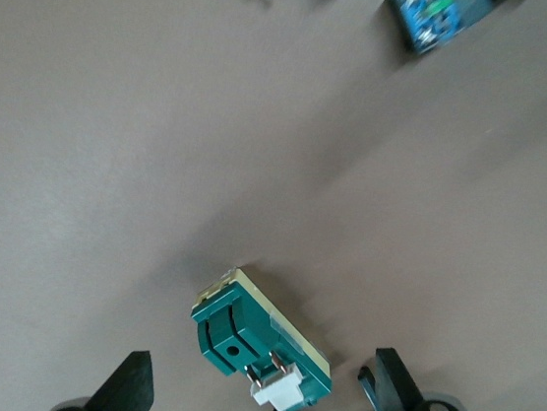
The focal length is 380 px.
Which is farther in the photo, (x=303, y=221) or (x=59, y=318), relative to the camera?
(x=59, y=318)

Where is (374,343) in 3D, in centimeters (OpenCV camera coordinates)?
(8.2, 11.3, 30.4)

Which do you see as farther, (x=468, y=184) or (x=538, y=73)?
(x=468, y=184)

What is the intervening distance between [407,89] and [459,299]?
0.164m

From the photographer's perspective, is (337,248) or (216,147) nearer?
(216,147)

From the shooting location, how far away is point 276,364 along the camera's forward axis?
266mm

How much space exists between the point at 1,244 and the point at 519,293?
1.284 ft

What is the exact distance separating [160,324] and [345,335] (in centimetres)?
15.0

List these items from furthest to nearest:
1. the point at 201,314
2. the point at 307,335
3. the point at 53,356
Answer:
the point at 53,356 > the point at 307,335 > the point at 201,314

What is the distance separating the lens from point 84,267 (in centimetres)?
29.2

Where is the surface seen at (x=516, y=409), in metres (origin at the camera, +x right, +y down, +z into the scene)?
(0.218, 0.183, 0.324)

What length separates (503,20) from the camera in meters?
0.210

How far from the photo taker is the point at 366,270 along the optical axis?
278 mm

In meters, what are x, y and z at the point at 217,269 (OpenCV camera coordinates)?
(-0.041, 0.048, 0.285)

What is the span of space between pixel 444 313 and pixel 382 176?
0.127 meters

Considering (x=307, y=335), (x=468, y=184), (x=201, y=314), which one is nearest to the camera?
(x=468, y=184)

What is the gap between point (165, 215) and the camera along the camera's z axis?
10.65 inches

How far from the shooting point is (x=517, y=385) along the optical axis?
0.313 meters

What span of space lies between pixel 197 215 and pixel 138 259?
6.0 cm

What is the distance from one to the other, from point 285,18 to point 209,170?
0.339 feet

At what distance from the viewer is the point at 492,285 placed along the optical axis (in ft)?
0.907

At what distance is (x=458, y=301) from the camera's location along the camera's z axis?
0.284 metres

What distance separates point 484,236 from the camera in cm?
26.2
